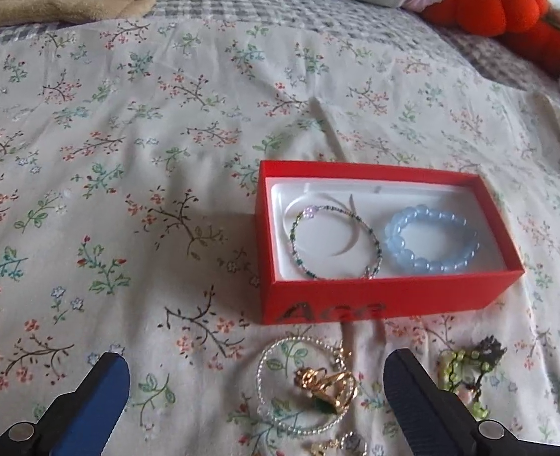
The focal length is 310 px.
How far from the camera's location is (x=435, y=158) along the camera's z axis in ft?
1.19

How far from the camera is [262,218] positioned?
23.3cm

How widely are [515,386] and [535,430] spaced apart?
0.136 ft

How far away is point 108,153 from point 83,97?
0.14 m

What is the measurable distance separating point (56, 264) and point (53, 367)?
7.6 centimetres

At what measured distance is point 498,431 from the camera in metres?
0.07

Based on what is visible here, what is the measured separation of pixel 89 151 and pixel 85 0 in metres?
0.26

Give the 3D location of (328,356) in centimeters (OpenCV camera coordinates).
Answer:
(3.2, 8.2, 22.4)

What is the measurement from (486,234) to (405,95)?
0.27 meters

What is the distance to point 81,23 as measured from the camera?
1.214 feet

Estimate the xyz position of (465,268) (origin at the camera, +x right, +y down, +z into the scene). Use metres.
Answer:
(0.129, 0.026, 0.229)

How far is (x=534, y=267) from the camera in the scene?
11.65 inches

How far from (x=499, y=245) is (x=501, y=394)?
11.1 cm

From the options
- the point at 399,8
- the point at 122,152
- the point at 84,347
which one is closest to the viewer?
the point at 84,347

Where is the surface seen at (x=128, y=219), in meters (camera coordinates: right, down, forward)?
(-0.113, -0.007, 0.257)

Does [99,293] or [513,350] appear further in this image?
[513,350]

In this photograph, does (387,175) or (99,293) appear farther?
(387,175)

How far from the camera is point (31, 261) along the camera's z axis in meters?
0.22

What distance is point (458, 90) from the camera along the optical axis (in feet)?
1.52

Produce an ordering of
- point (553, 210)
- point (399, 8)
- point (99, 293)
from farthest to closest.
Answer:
point (399, 8) → point (553, 210) → point (99, 293)

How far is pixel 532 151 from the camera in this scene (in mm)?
467

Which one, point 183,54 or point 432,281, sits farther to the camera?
point 183,54

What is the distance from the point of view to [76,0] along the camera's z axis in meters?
0.37
